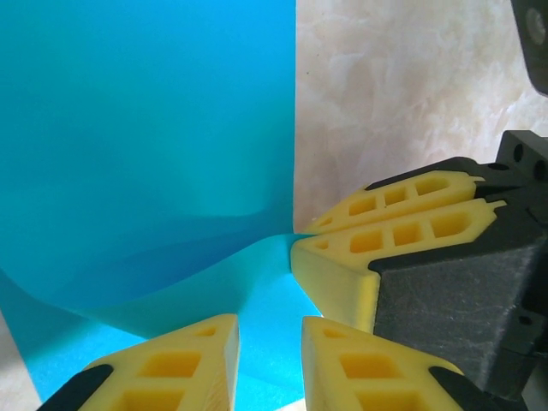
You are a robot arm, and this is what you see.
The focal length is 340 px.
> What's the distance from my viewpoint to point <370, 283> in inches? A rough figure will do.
3 inches
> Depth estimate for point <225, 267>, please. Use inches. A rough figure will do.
5 inches
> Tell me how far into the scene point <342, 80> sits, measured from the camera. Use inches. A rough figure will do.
5 inches
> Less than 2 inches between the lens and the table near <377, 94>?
no
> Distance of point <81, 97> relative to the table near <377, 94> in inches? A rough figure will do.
5 inches
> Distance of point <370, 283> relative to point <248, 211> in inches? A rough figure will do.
2 inches
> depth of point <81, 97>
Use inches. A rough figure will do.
3 inches
